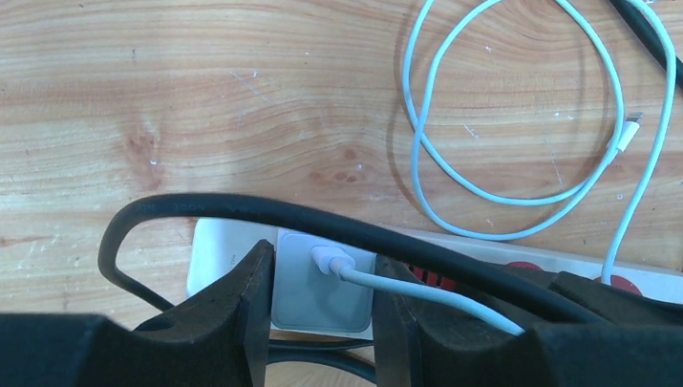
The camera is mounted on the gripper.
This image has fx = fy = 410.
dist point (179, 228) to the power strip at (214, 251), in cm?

2.9 centimeters.

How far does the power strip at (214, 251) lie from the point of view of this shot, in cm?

16.3 centimeters.

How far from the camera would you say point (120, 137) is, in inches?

6.9 inches.

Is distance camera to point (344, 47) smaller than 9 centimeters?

No.

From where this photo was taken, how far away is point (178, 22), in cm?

17.7 centimeters.

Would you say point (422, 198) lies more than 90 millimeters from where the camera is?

Yes.

